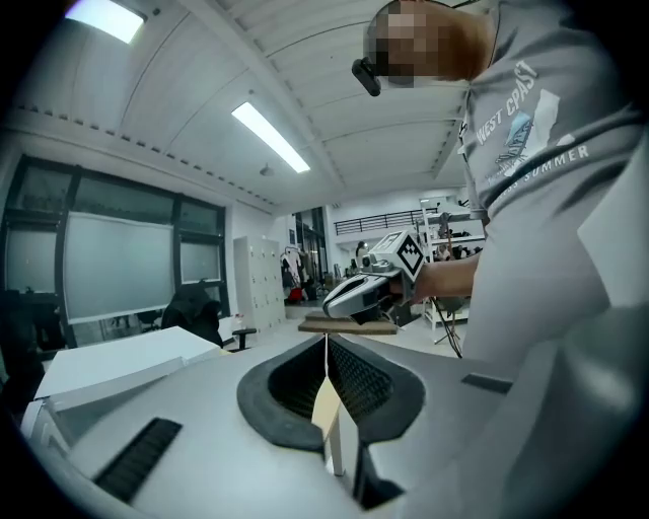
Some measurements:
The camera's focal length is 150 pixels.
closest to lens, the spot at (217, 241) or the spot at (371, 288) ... spot at (371, 288)
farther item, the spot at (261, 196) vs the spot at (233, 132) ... spot at (261, 196)
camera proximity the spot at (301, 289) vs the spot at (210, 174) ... spot at (210, 174)
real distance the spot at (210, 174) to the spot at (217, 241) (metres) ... 1.24
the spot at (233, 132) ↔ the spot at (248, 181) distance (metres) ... 1.23
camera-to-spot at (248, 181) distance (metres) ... 2.58
